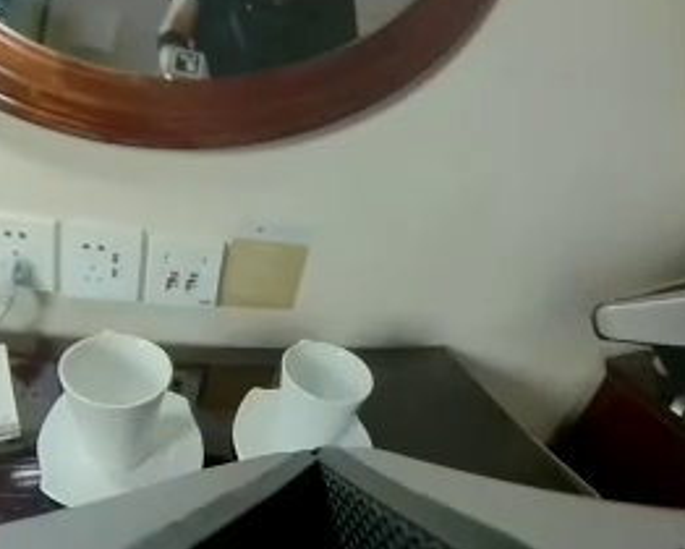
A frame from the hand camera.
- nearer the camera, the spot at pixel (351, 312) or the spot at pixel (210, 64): the spot at pixel (210, 64)
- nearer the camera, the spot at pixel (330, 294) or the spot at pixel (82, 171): the spot at pixel (82, 171)
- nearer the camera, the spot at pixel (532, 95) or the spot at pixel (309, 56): the spot at pixel (309, 56)
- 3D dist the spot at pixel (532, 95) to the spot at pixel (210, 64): 18.1 in
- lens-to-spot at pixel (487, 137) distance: 20.9 in
